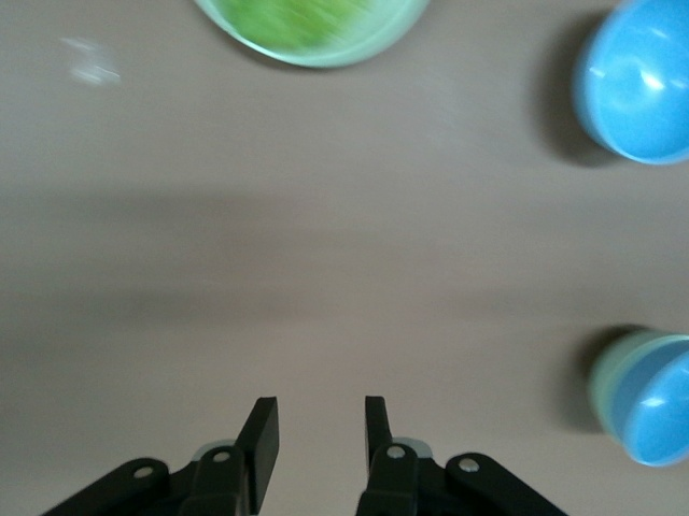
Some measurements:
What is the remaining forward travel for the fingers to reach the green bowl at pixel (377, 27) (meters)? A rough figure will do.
~0.18 m
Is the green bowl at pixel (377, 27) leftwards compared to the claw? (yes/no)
No
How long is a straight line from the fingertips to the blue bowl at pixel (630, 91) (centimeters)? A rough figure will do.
~39 cm
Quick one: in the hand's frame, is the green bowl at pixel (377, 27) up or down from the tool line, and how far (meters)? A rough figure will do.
Up 0.23 m
